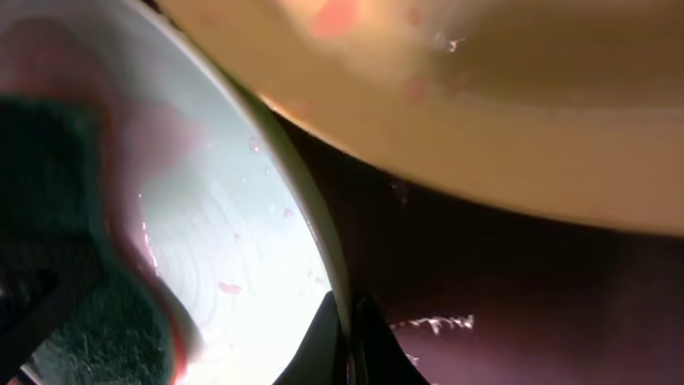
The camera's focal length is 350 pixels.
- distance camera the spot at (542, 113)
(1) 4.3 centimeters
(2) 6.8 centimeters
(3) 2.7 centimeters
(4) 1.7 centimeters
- 2
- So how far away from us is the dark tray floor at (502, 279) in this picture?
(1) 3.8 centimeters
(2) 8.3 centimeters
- 2
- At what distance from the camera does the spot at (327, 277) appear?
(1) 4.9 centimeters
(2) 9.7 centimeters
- 2
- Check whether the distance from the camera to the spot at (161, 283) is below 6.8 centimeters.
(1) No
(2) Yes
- 1
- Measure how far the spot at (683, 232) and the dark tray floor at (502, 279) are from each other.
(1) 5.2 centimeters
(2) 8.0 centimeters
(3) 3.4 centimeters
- 3
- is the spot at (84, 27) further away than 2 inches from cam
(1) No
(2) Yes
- 2
